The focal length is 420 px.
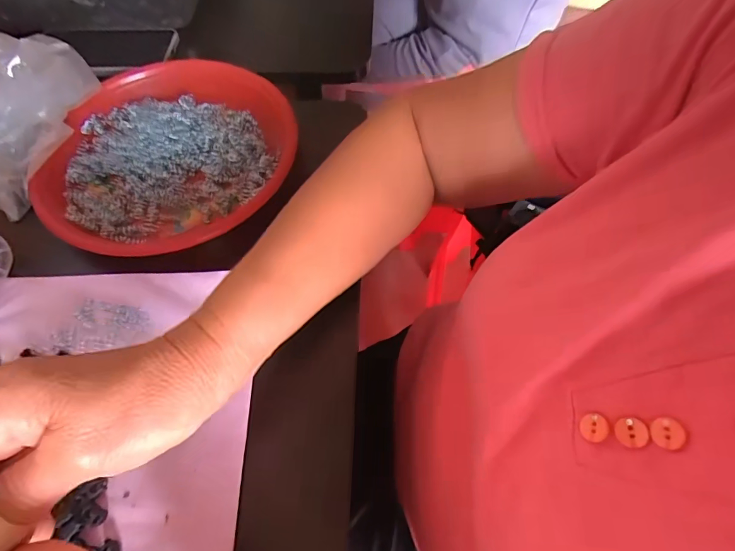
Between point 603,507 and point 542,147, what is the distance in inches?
7.08

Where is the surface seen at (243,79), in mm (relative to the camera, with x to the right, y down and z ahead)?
(-128, -202, 431)

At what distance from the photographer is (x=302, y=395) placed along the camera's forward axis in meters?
0.47

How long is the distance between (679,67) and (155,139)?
0.40 m

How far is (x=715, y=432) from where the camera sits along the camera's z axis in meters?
0.16

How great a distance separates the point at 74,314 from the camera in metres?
0.32

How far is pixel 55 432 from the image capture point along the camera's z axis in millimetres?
156

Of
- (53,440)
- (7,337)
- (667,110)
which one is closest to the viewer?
(53,440)

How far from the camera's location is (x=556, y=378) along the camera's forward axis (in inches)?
7.82

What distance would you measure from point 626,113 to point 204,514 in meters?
0.33

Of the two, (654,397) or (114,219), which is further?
(114,219)

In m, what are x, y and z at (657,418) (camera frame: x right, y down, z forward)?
(0.120, 0.060, 0.173)

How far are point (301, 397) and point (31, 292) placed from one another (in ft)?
0.89

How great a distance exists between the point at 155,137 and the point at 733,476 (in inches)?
18.02

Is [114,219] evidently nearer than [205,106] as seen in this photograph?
Yes

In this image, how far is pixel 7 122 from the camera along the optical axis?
12.89 inches

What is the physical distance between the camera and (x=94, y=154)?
1.291 feet

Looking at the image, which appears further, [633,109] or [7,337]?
[7,337]

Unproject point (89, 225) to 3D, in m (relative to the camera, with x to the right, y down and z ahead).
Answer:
(-0.244, -0.044, 0.361)

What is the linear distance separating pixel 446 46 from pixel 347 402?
0.65 metres

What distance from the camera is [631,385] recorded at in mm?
180

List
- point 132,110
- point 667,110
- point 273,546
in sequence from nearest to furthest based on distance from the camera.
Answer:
point 667,110 < point 273,546 < point 132,110

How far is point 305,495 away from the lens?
0.40 m
